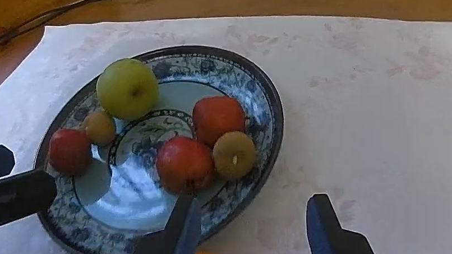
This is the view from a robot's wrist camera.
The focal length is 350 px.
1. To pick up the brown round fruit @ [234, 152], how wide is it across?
0.023 m
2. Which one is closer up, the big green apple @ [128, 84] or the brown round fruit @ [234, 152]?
the brown round fruit
